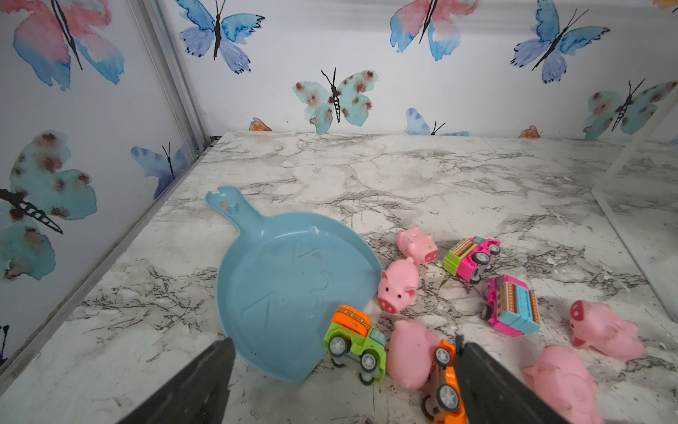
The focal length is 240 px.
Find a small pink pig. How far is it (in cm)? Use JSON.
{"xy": [604, 331], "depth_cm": 18.0}
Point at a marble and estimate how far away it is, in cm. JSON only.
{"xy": [505, 189], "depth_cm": 34.7}
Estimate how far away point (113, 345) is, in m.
0.19
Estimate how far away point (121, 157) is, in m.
0.35
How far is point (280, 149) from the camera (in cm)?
42.1
